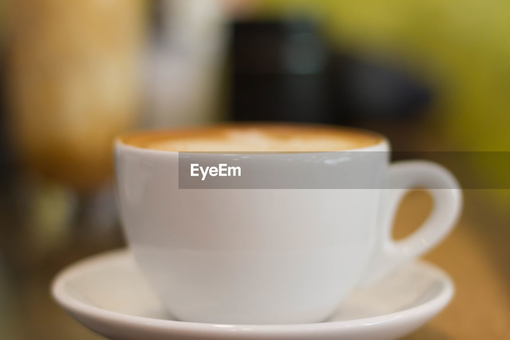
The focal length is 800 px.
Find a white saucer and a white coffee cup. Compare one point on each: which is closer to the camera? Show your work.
White saucer: pixel (144, 314), depth ≈ 30.0 cm
White coffee cup: pixel (273, 232), depth ≈ 26.4 cm
Compare the depths: 26.4 < 30.0
Closer to the camera: white coffee cup
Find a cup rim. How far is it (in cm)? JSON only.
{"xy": [146, 150], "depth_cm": 27.2}
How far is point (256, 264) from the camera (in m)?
0.266
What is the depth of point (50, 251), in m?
0.378
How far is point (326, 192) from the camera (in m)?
0.267
